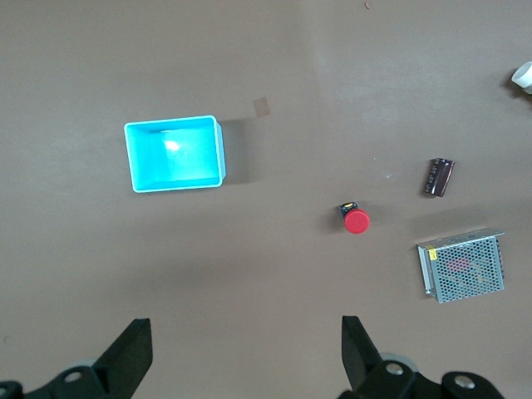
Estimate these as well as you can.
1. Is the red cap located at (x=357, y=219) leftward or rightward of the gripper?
Right
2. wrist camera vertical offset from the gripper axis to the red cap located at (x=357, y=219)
Up by 0.008 m
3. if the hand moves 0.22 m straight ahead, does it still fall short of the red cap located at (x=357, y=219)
Yes
